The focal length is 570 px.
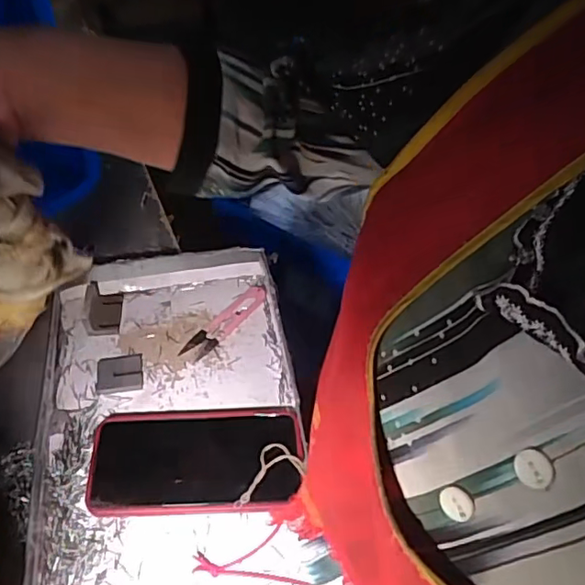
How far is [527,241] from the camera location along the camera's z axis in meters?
0.21

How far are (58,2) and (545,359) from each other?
1025 millimetres

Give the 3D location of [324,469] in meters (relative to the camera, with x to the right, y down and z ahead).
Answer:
(0.017, 0.095, 0.312)

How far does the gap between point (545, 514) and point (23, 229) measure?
0.25 meters

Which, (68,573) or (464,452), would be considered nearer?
(464,452)

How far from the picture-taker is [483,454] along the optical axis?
0.721 feet

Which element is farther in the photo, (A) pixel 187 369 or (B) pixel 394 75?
(A) pixel 187 369

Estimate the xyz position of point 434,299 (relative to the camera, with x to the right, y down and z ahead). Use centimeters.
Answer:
(5.7, 0.3, 23.5)

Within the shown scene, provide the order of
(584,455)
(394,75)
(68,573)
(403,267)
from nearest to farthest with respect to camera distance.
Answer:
(584,455)
(403,267)
(394,75)
(68,573)

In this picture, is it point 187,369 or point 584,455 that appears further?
point 187,369

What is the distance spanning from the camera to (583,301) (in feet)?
0.62

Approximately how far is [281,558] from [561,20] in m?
0.35

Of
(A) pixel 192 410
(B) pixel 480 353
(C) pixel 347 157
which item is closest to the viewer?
(B) pixel 480 353

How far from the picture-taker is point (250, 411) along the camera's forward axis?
470 millimetres

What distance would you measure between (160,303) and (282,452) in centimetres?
19.6

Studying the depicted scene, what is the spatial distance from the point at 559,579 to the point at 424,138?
0.18 metres

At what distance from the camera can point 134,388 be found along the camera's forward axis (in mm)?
479

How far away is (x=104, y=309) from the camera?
527 millimetres

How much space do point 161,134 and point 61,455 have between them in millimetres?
274

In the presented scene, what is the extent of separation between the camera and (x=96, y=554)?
1.293 ft

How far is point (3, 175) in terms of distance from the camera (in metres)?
0.24

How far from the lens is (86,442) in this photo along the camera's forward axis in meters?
0.45

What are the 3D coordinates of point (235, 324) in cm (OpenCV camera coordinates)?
(-5.4, 3.0, 52.8)
